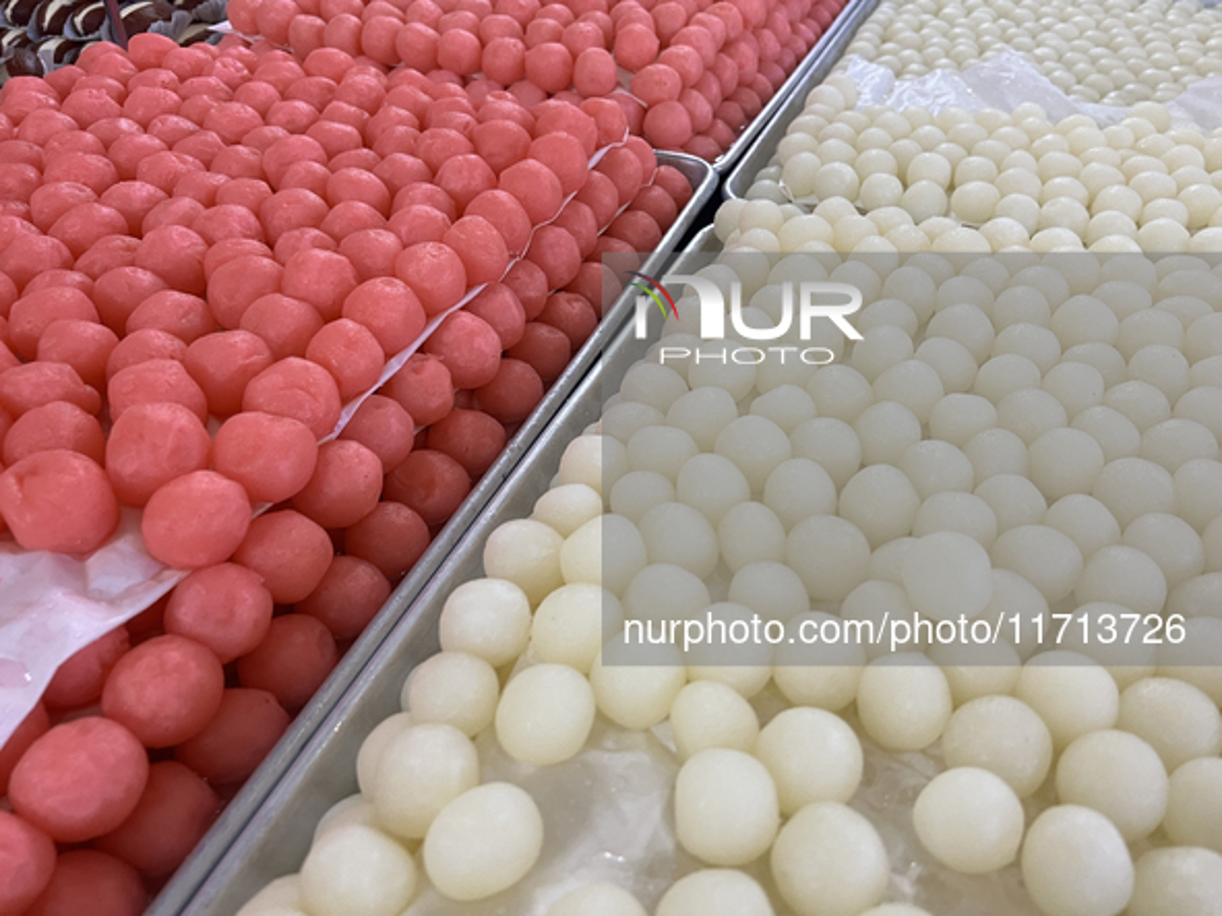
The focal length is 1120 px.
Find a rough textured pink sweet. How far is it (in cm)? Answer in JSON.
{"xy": [197, 520], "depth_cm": 38.9}
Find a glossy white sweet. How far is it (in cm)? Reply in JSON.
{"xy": [968, 819], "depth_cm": 32.3}
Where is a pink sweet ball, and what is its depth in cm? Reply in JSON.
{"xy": [79, 780], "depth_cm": 34.7}
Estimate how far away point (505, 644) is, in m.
0.393
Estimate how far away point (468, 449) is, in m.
0.511
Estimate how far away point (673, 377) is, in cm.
48.8
